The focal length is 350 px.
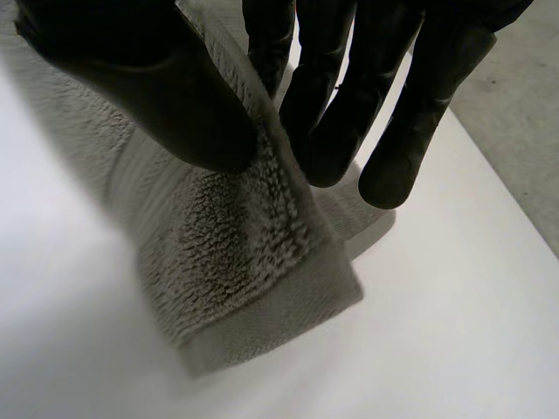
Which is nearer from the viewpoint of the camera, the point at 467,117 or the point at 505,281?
the point at 505,281

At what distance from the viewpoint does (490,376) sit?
0.367 meters

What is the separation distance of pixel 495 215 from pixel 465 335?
241 millimetres

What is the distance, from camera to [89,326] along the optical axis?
0.188m

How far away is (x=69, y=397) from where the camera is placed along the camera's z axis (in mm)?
173

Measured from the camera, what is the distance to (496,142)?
58.7 cm

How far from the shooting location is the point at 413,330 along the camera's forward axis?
0.340m

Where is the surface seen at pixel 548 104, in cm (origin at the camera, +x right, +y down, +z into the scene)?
(41.8, -15.8, 52.4)

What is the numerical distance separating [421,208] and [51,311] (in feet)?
1.313

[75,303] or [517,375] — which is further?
[517,375]

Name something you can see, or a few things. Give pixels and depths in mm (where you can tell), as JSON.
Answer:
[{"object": "table", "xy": [437, 332], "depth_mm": 355}, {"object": "towel", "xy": [245, 253]}]

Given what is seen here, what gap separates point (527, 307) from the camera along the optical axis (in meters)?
0.458

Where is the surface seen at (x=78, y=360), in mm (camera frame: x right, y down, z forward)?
(-105, 81, 181)

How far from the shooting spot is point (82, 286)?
19.4 centimetres

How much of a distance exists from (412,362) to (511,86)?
48.1cm

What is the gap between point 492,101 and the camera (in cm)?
57.6

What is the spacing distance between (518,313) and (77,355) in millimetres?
496

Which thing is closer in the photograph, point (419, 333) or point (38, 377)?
point (38, 377)
